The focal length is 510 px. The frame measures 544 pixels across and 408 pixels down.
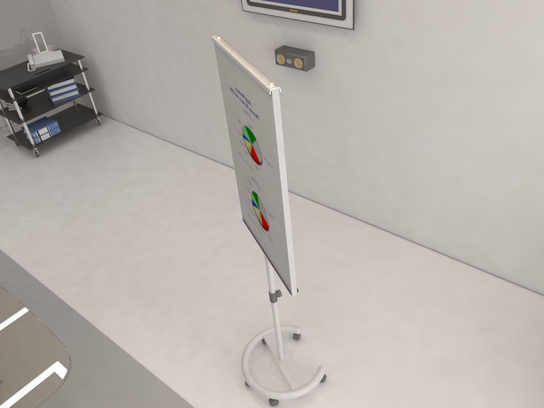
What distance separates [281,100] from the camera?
4.29 meters

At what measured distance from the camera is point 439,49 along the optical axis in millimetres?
3158

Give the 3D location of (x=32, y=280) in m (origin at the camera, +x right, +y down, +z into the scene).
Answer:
(-1.97, 0.63, 4.20)

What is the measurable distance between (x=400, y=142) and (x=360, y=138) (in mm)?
348

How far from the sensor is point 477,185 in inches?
137

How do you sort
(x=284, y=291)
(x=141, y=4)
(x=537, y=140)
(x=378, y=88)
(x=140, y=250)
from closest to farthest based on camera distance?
(x=537, y=140) < (x=378, y=88) < (x=284, y=291) < (x=140, y=250) < (x=141, y=4)

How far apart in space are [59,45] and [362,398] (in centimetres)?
537

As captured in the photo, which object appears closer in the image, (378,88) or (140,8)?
(378,88)

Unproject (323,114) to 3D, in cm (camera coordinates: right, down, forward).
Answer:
(41, -71, 407)

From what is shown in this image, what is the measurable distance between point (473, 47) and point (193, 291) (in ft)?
8.43

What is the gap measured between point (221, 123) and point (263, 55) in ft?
3.38

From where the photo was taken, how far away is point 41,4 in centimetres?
587

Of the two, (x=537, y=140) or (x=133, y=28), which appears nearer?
(x=537, y=140)

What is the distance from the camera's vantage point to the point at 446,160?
11.6 ft

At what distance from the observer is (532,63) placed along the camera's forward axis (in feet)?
9.34

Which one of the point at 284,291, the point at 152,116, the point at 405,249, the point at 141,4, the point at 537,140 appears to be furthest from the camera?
the point at 152,116

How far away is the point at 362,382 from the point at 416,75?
1997mm

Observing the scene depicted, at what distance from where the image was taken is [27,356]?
8.79 feet

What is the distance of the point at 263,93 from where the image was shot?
1896 millimetres

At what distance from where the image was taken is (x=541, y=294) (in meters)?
3.60

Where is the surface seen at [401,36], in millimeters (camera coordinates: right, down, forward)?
(824, -1073, 3279)

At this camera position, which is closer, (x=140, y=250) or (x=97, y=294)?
(x=97, y=294)

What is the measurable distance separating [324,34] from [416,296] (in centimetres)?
199
